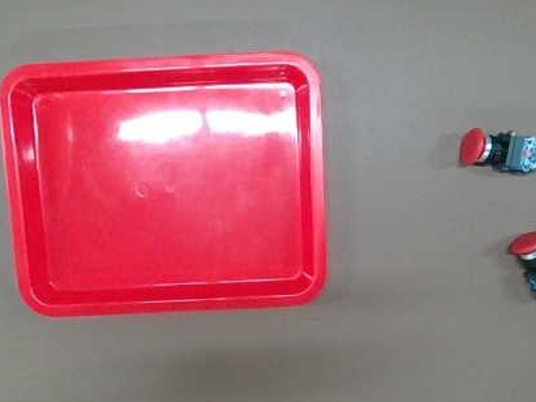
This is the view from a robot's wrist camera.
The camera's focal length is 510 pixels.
[request] Suppose a camera move to centre the red button @ [530, 243] is too small. Which side of centre will the red button @ [530, 243] still be on, left or right?
[reply] right
[request] Does the red button @ [530, 243] fall inside the left half of the frame?
[reply] no
[request] Would the red tray @ [164, 175] have to move rightward in the picture to reach its centre?
[reply] yes
